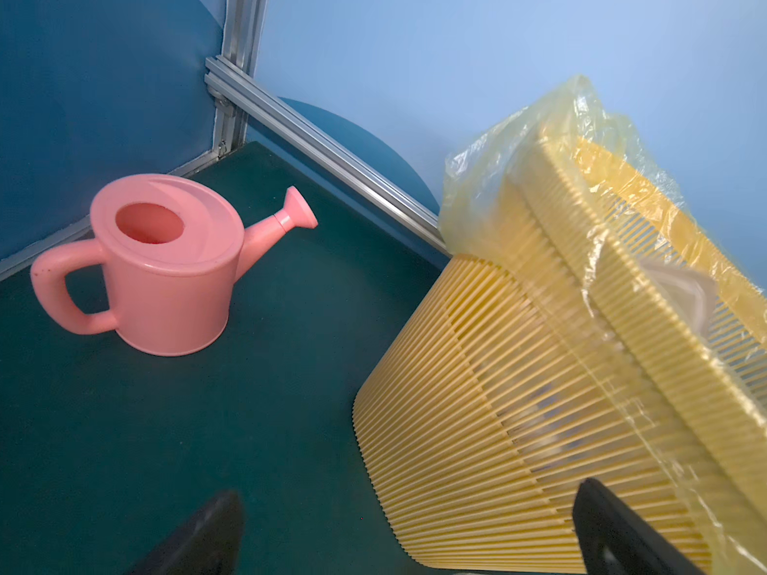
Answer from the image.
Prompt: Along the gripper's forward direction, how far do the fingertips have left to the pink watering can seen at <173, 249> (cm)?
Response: Along the tool axis, the pink watering can seen at <173, 249> sits beyond the tool tip by 16.9 cm.

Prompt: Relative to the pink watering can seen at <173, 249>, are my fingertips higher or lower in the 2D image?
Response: The fingertips are lower in the 2D image.

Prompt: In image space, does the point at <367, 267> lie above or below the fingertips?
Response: The point at <367, 267> appears above the fingertips in the picture.

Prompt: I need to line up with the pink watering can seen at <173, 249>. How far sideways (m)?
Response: The arm's lateral step to align the jaws with the pink watering can seen at <173, 249> is 0.160 m left.

